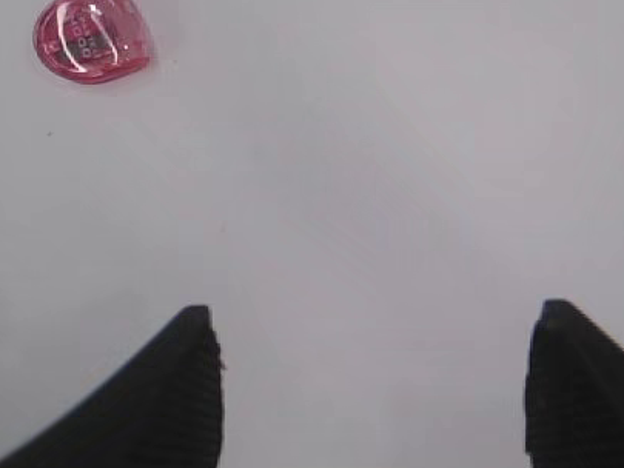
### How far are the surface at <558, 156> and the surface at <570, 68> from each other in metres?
0.041

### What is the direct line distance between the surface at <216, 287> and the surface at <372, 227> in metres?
0.073

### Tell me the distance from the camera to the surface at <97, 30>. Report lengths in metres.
0.308

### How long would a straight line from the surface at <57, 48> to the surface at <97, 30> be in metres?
0.017

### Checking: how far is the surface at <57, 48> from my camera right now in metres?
0.305

